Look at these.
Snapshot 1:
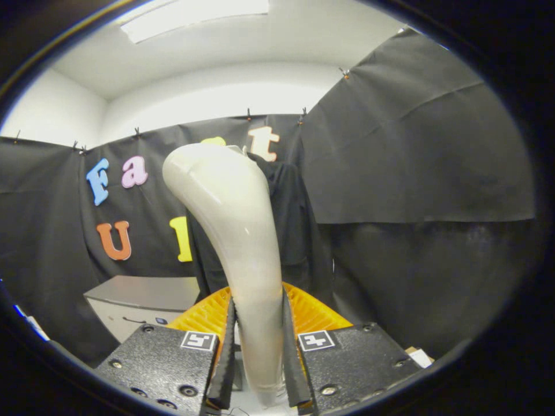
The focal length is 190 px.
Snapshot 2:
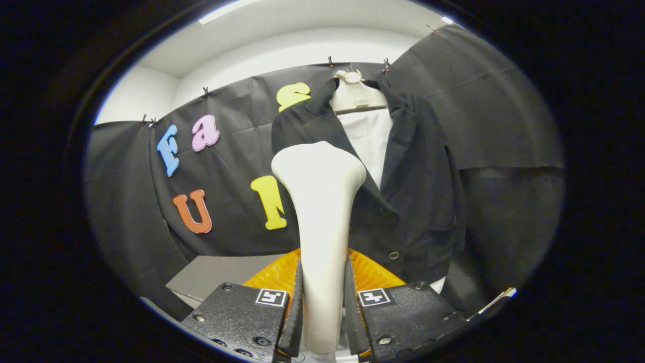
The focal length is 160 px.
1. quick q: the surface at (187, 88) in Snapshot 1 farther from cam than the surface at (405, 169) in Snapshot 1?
Yep.
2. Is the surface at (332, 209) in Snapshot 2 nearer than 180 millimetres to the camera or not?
Yep.
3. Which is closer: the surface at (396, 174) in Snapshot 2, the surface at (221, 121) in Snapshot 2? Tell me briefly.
The nearer one is the surface at (396, 174) in Snapshot 2.
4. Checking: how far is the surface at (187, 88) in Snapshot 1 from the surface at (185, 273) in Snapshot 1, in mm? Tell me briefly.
I'd say 989 millimetres.
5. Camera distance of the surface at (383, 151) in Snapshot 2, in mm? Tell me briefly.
Approximately 298 millimetres.
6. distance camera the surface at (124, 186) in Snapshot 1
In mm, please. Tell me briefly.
Estimated at 598 millimetres.
